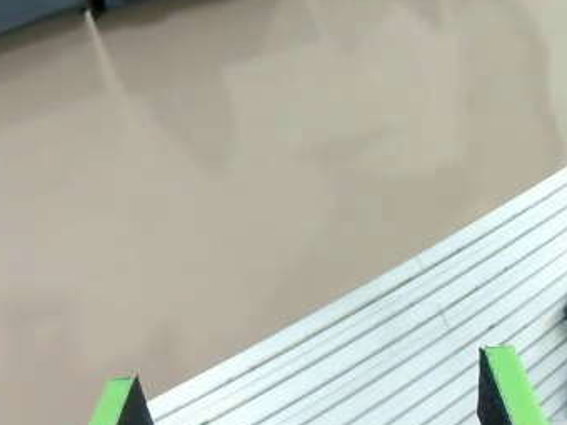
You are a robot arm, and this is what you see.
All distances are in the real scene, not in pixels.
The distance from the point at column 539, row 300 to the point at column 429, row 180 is thirty-four centimetres.
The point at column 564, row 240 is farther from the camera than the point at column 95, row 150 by thirty-four centimetres.
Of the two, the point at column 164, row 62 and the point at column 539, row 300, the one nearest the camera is the point at column 164, row 62.
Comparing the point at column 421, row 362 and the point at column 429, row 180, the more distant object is the point at column 421, row 362.
